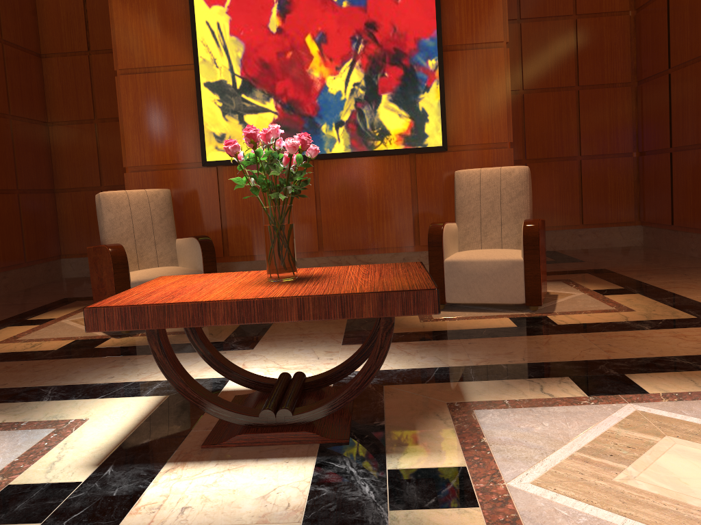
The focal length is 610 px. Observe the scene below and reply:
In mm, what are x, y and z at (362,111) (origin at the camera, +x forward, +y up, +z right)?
(4871, 1017, 96)

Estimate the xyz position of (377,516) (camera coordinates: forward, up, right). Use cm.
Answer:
(161, -74, 7)

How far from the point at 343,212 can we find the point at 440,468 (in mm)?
3301

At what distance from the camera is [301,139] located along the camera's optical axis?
223cm

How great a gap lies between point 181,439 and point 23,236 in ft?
17.7

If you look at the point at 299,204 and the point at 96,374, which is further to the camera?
the point at 299,204

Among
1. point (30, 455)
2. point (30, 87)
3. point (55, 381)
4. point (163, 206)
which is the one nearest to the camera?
point (30, 455)

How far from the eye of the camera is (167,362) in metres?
2.14

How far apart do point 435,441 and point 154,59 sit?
13.4 ft

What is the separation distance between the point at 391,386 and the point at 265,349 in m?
1.01

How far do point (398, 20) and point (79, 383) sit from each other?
349 cm

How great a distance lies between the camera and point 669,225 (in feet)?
21.0

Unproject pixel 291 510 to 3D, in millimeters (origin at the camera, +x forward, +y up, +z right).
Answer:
(1664, -747, -161)

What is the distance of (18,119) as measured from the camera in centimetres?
669

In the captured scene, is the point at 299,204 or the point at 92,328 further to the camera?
the point at 299,204

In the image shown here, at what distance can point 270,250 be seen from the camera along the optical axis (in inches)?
90.4

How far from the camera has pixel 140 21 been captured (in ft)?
16.2

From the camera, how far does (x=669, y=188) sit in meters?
6.30

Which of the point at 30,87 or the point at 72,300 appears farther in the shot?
the point at 30,87

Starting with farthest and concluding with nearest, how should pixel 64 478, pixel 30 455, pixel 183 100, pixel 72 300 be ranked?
pixel 72 300 → pixel 183 100 → pixel 30 455 → pixel 64 478

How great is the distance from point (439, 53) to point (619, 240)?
371 cm

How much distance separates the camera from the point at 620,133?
6.98 metres

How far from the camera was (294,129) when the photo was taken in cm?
491
